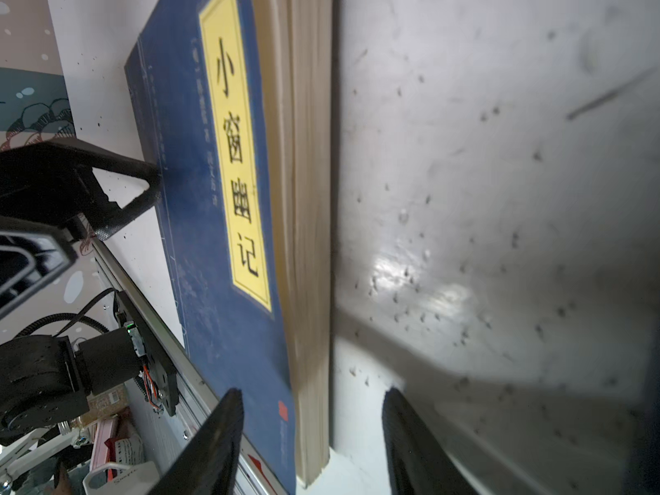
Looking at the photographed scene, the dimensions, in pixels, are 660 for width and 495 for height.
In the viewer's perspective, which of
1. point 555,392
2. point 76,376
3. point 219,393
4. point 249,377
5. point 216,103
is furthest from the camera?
point 76,376

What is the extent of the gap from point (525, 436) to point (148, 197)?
211 mm

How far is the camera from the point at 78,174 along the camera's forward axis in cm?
17.0

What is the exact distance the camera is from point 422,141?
0.07 meters

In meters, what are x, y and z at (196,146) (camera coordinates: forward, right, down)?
(0.116, -0.058, -0.041)

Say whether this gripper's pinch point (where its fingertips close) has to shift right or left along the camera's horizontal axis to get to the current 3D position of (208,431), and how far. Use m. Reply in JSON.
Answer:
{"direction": "left", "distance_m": 0.025}

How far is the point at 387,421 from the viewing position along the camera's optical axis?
92mm

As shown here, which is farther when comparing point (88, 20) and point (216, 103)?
point (88, 20)

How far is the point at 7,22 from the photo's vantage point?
1.246 feet

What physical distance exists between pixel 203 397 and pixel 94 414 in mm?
525

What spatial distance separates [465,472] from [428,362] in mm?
34

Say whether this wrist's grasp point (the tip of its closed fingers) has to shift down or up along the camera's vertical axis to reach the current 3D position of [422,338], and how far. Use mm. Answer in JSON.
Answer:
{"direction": "up", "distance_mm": 22}

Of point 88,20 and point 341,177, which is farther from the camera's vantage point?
point 88,20

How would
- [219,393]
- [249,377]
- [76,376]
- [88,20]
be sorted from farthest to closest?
1. [76,376]
2. [88,20]
3. [219,393]
4. [249,377]

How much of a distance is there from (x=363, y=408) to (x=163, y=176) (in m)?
0.16

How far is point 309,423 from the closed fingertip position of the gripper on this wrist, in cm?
2.6

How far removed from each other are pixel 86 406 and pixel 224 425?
349mm

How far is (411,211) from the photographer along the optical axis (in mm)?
82

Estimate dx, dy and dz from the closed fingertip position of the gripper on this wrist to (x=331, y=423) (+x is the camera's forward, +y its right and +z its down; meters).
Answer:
(0.037, 0.007, 0.028)

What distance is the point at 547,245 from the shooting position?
6.4 cm

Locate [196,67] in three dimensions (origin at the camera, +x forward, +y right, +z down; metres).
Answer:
(0.101, -0.051, -0.064)

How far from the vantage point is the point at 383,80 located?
0.256 feet

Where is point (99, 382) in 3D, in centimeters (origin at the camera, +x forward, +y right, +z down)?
(30.4, -26.5, 14.4)

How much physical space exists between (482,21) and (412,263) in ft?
0.19

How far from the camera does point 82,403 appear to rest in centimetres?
28.7

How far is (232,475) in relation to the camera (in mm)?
84

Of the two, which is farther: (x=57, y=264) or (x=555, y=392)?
(x=57, y=264)
